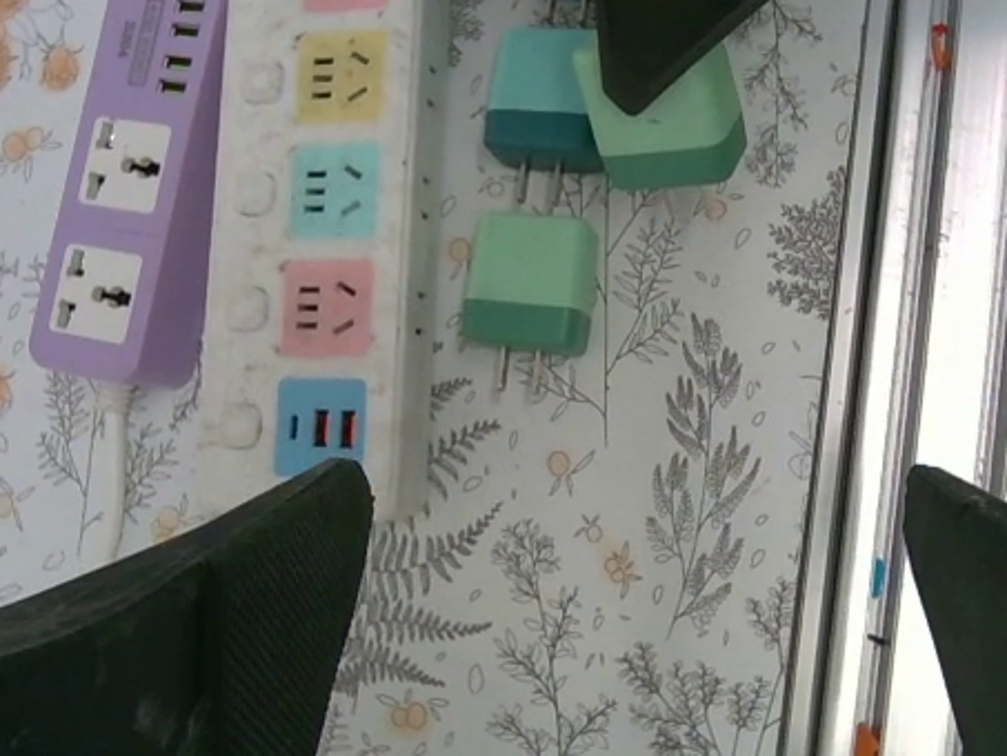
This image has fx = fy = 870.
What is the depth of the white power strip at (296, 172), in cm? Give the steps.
Real span ≈ 8.0 cm
Opposite edges: (218, 169), (433, 179)
Span in the image = √((433 − 218)² + (179 − 169)²) = 215 px
Depth = focal length × real span ÷ span in the image = 870 × 8.0 ÷ 215 = 32.4 cm
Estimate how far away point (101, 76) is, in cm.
32.9
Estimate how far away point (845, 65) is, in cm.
30.9
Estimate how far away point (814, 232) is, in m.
0.306
